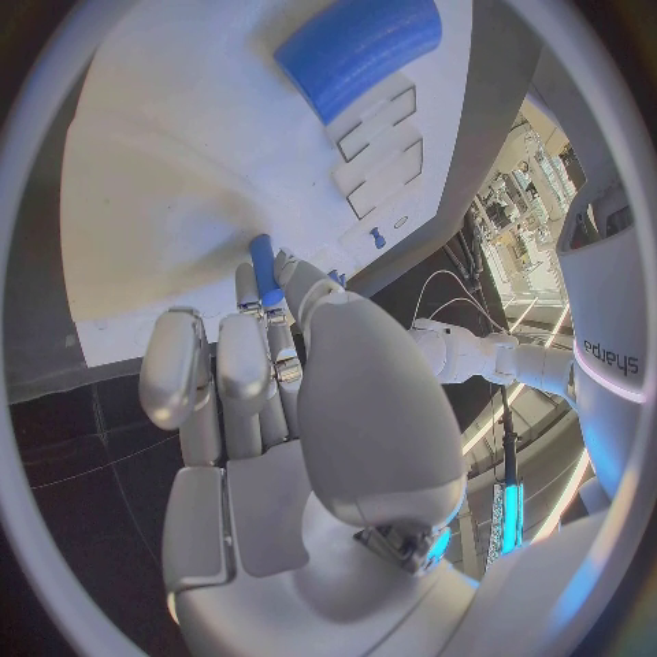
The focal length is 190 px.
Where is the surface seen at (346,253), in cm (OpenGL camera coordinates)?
(3.5, 8.4, -25.2)

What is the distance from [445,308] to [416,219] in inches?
22.15

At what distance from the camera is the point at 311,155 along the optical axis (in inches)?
3.88

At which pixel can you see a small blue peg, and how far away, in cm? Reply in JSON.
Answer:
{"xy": [262, 268], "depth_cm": 12.1}

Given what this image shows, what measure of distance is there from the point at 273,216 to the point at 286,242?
0.038 meters

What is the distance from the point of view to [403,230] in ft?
0.899

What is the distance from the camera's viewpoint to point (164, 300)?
5.14 inches

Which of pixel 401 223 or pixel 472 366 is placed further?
pixel 472 366

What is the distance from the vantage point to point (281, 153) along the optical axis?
0.292 ft

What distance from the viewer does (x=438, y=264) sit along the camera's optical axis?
66.2cm

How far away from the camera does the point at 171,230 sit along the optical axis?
0.285 feet

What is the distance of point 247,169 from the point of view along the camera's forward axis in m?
0.086

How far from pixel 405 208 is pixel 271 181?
7.25 inches

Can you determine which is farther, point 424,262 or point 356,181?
point 424,262

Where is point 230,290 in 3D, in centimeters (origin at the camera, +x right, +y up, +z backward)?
(-9.9, 3.2, -18.5)

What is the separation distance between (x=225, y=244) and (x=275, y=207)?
0.045m

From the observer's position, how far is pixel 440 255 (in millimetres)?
652
